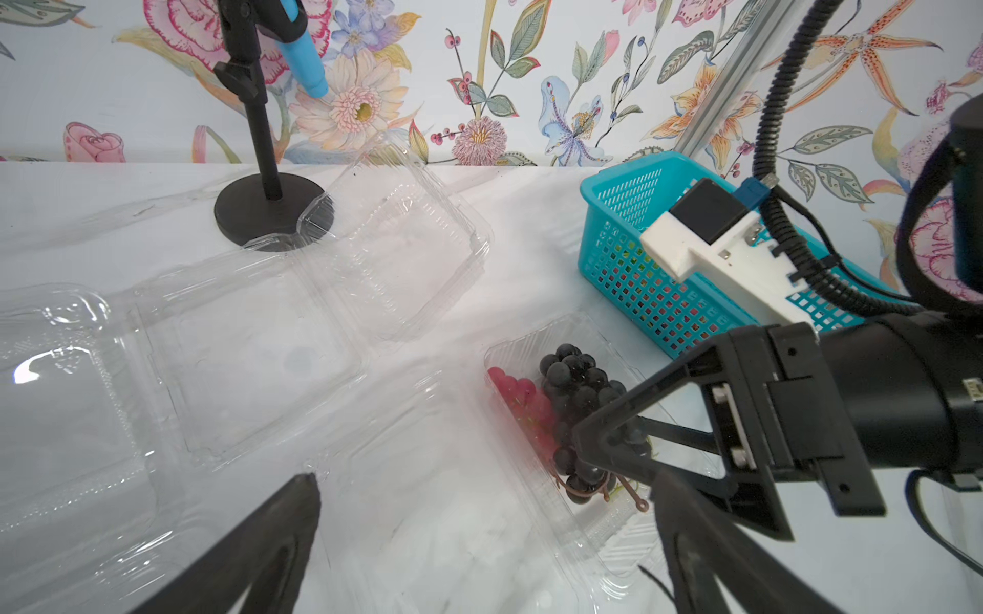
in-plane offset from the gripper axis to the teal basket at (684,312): Right: 195 mm, then down: 77 mm
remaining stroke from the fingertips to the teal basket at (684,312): 236 mm
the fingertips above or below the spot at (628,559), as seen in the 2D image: Above
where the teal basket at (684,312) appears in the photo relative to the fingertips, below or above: Above
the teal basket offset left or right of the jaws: Right: 195 mm
